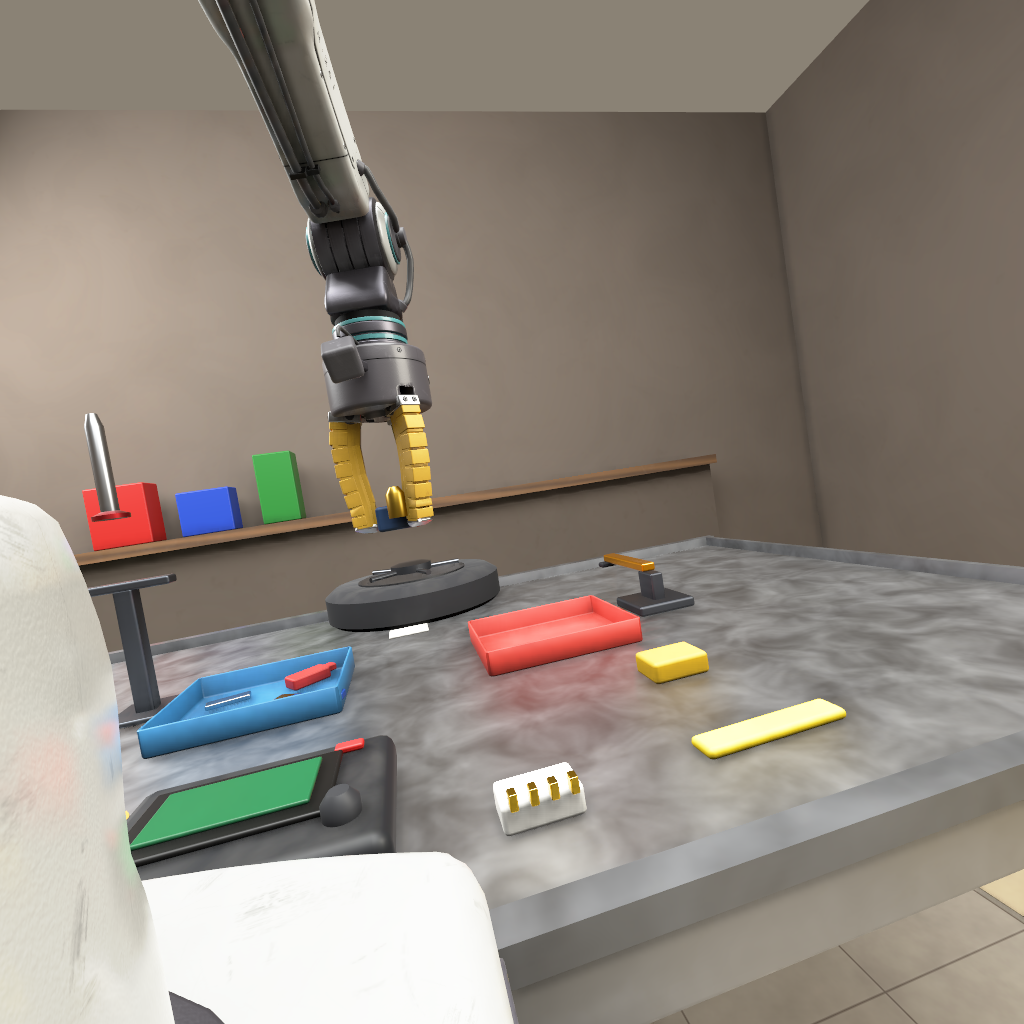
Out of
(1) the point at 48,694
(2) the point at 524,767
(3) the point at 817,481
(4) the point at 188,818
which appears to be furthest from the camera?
(3) the point at 817,481

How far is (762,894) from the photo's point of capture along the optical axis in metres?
0.222

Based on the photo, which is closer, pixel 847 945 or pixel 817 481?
pixel 847 945

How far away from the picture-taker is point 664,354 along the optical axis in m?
2.166

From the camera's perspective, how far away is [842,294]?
6.696 feet

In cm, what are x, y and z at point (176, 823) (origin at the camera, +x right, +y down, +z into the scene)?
(-19.2, 17.8, 29.0)

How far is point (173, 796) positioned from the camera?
1.055 ft

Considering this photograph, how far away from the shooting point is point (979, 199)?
1.546m

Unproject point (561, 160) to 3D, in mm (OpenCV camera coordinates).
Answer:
(201, -1425, 2059)

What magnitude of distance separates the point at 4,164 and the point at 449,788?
8.069ft

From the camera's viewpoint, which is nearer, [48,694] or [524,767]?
[48,694]

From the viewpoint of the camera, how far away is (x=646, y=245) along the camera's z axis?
2143 mm

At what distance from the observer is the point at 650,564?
711 mm

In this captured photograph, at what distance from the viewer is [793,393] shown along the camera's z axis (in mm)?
2305

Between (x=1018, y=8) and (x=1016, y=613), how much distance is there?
1.949 meters

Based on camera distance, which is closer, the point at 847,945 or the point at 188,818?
the point at 188,818

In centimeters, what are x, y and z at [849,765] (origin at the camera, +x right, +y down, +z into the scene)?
(20.1, 15.1, 30.2)

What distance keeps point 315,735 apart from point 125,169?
2.183 m

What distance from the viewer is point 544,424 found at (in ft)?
6.742

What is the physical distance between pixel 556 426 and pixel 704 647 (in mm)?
1614

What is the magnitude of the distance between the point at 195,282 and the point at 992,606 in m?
2.224

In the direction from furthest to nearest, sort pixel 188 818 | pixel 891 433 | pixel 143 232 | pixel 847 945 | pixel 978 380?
pixel 891 433
pixel 143 232
pixel 978 380
pixel 847 945
pixel 188 818

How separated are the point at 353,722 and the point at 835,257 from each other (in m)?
2.460
